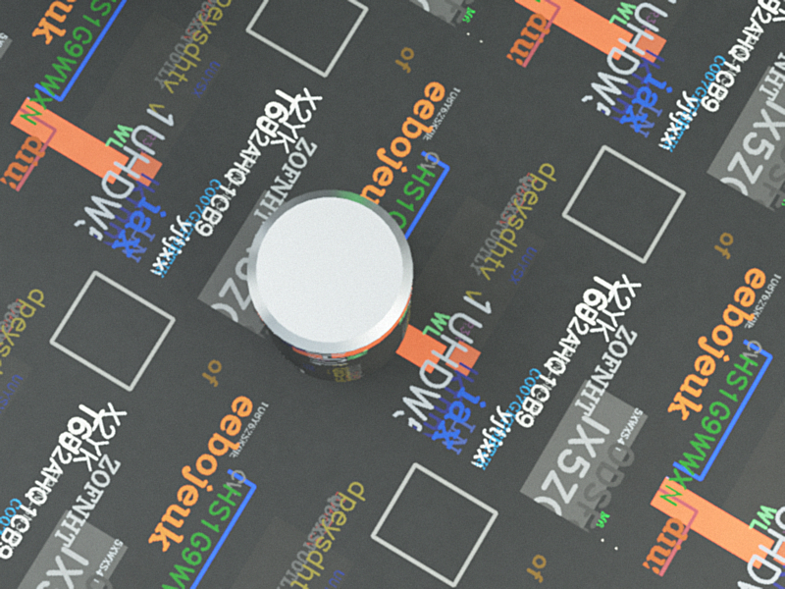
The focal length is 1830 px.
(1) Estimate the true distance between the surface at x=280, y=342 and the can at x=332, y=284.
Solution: 0.042m.
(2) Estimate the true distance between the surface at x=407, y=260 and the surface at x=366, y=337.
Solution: 0.035m.
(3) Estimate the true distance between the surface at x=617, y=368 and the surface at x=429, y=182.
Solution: 0.123m.
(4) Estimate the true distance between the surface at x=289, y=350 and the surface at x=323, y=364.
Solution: 0.017m.
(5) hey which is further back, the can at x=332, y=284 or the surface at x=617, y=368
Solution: The surface at x=617, y=368.
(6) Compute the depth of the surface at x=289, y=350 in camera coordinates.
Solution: 0.757m.
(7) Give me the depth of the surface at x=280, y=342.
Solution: 0.749m.
